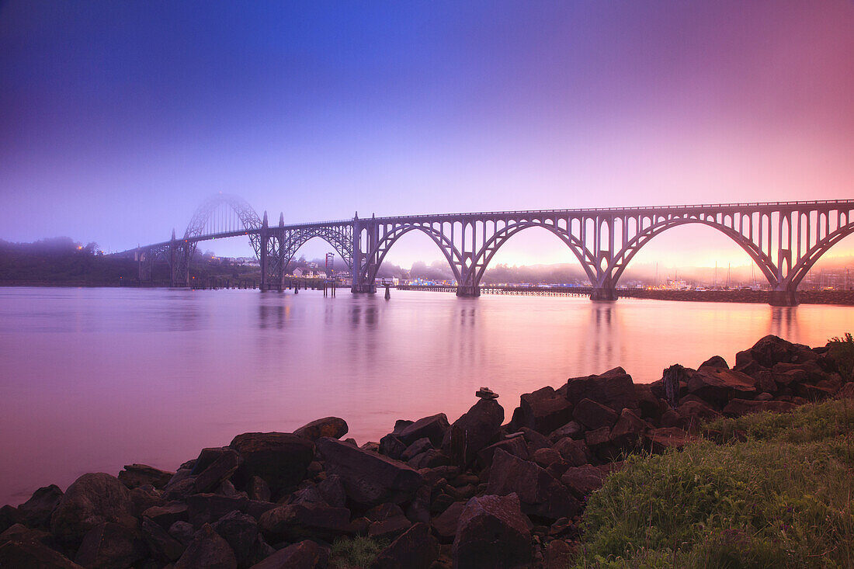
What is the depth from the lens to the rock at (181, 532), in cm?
418.8
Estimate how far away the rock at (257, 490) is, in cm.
500.8
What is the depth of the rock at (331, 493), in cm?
474.2
